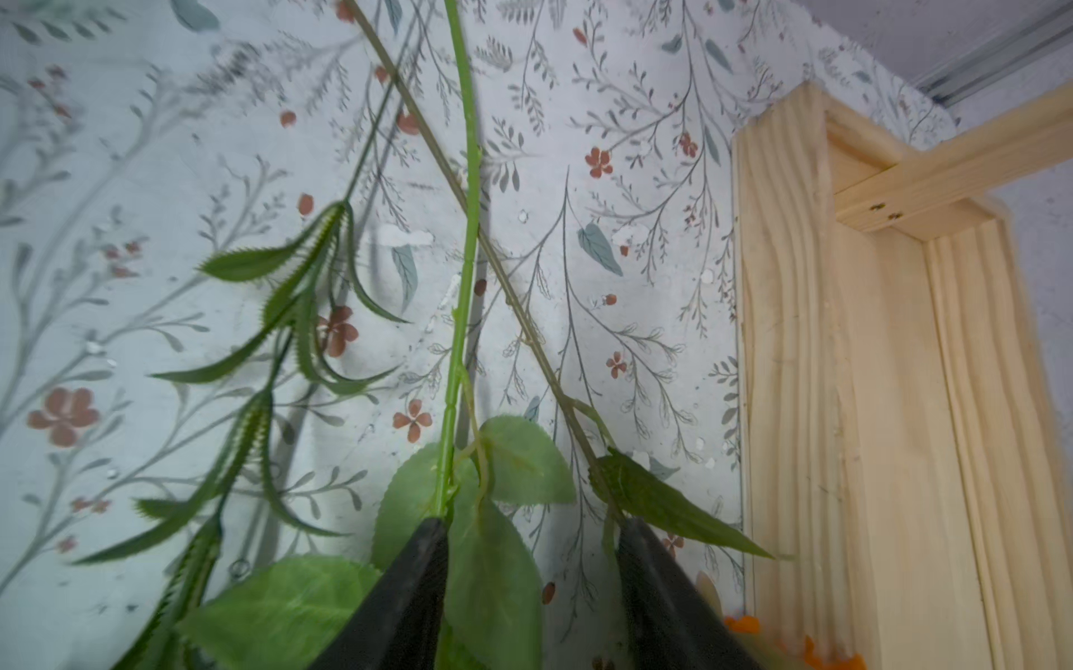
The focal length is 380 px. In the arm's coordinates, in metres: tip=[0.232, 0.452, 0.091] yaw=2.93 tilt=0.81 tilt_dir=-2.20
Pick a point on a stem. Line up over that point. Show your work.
Stem: at (568, 412)
Spot straight below the gripper: (474, 503)
Gap right in the picture ≈ 0.048 m
Gap up in the picture ≈ 0.035 m
Picture right, in the arm's axes = (cos(yaw), sin(yaw)) = (cos(2.93), sin(2.93)) = (-0.978, 0.210)
Picture up, in the arm's axes = (-sin(yaw), cos(yaw)) = (-0.210, -0.978)
Move = gap right × picture right + gap up × picture up = 0.048 × (-0.978, 0.210) + 0.035 × (-0.210, -0.978) = (-0.054, -0.024) m
Goal = tip + move = (0.232, 0.452) + (-0.054, -0.024) = (0.178, 0.428) m
Length of the move = √((-0.054)² + (-0.024)²) = 0.059 m
Already lined up (within 0.02 m)? 0.059 ≥ 0.02, so no
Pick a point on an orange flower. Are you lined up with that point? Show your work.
Orange flower: at (419, 417)
Spot straight below the gripper: (474, 503)
Gap right in the picture ≈ -0.022 m
Gap up in the picture ≈ 0.031 m
Picture right, in the arm's axes = (cos(yaw), sin(yaw)) = (cos(2.93), sin(2.93)) = (-0.978, 0.210)
Picture up, in the arm's axes = (-sin(yaw), cos(yaw)) = (-0.210, -0.978)
Move = gap right × picture right + gap up × picture up = -0.022 × (-0.978, 0.210) + 0.031 × (-0.210, -0.978) = (0.015, -0.035) m
Goal = tip + move = (0.232, 0.452) + (0.015, -0.035) = (0.247, 0.417) m
Length of the move = √(0.015² + (-0.035)²) = 0.038 m
Lined up (within 0.02 m)? 0.038 ≥ 0.02, so no
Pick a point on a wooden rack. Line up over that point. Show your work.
Wooden rack: at (907, 475)
Spot straight below the gripper: (474, 503)
Gap right in the picture ≈ 0.316 m
Gap up in the picture ≈ 0.001 m
Picture right, in the arm's axes = (cos(yaw), sin(yaw)) = (cos(2.93), sin(2.93)) = (-0.978, 0.210)
Picture up, in the arm's axes = (-sin(yaw), cos(yaw)) = (-0.210, -0.978)
Move = gap right × picture right + gap up × picture up = 0.316 × (-0.978, 0.210) + 0.001 × (-0.210, -0.978) = (-0.309, 0.065) m
Goal = tip + move = (0.232, 0.452) + (-0.309, 0.065) = (-0.077, 0.517) m
Length of the move = √((-0.309)² + 0.065²) = 0.316 m
Already lined up (within 0.02 m)? 0.316 ≥ 0.02, so no
